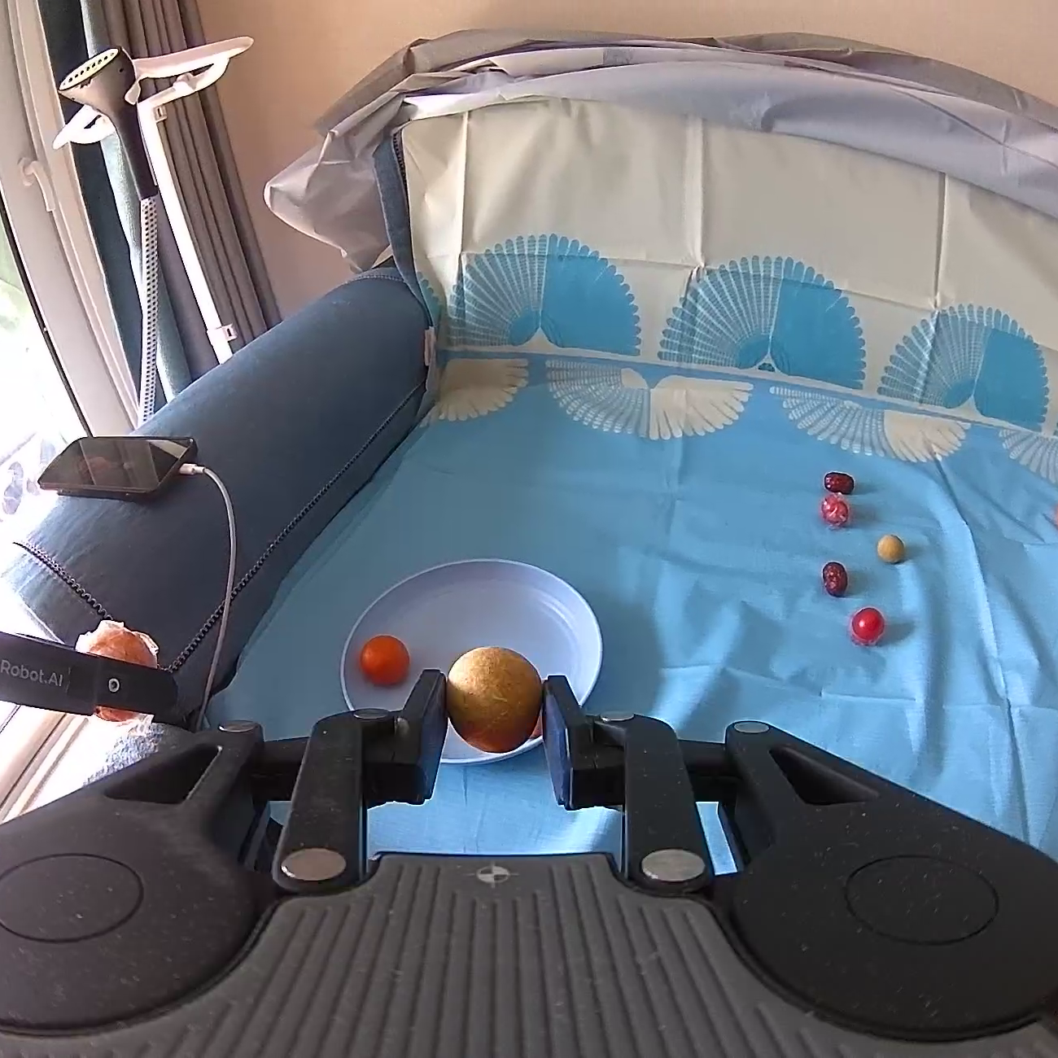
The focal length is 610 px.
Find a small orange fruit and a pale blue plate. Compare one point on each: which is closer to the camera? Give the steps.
Small orange fruit: pixel (385, 659), depth ≈ 44.6 cm
Pale blue plate: pixel (443, 611), depth ≈ 50.4 cm
Comparison: 44.6 < 50.4
Closer to the camera: small orange fruit
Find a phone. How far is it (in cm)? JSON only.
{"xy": [104, 468], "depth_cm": 45.5}
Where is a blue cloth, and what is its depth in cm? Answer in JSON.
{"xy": [999, 699], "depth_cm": 34.2}
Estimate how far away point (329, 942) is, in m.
0.04
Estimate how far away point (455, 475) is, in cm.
66.7
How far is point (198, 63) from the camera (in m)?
0.56
